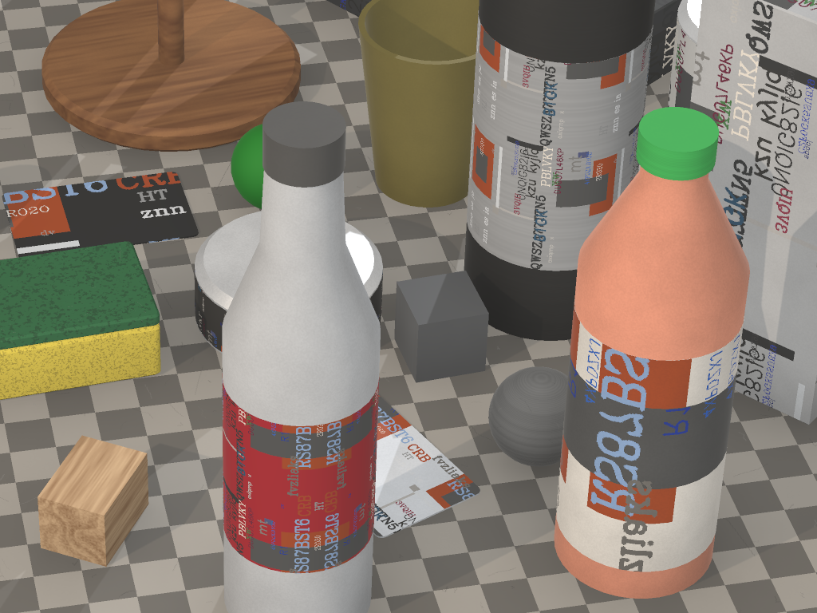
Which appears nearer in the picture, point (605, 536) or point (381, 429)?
point (605, 536)

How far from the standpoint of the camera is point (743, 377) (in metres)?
1.28

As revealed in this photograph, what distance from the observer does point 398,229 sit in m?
1.38

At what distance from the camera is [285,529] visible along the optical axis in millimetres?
1113

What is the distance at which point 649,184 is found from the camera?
42.67 inches

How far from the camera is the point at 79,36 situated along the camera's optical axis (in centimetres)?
147.7

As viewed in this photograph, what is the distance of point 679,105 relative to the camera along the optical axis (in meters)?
1.35

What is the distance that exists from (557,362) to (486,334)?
0.132 feet

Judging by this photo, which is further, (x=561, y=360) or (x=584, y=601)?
(x=561, y=360)

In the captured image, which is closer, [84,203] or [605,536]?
[605,536]

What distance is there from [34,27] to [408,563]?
1.474 feet

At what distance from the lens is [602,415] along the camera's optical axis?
3.707ft

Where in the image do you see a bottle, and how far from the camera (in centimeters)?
(300, 388), 106.9 centimeters

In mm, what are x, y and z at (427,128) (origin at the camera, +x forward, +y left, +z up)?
(1357, -9, 84)

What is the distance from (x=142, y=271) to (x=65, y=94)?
0.591 feet

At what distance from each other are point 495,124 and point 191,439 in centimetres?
19.0

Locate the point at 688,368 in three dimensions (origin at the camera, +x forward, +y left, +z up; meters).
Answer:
(1.107, -0.107, -0.024)

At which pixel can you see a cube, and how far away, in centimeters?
(441, 326), 127.0 centimeters

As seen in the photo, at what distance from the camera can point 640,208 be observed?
1087 millimetres
